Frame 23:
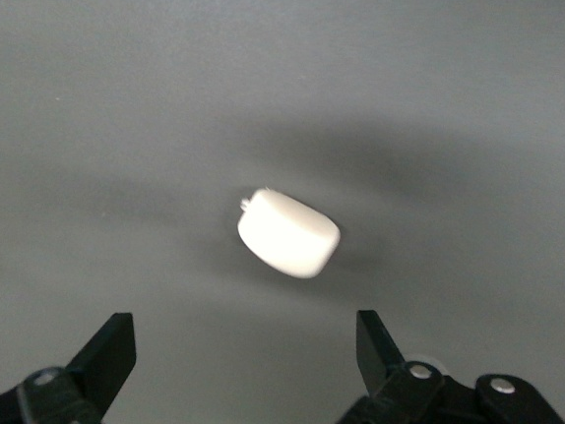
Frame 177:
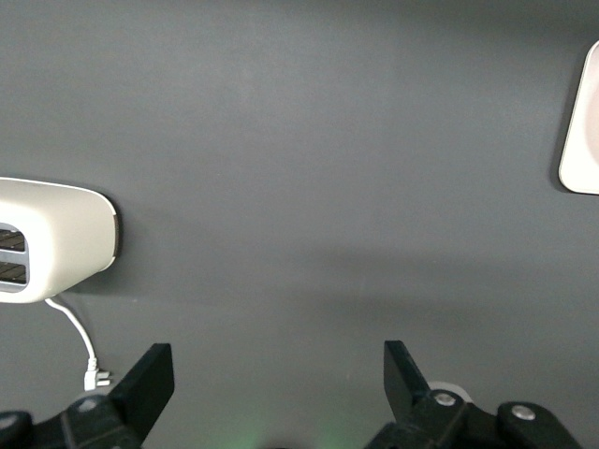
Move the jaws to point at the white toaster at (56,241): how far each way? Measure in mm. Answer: 294 mm left and 21 mm up
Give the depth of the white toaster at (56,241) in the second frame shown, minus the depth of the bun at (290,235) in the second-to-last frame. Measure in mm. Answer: 197 mm
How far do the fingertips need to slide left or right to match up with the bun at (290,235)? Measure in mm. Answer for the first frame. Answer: 23 mm right
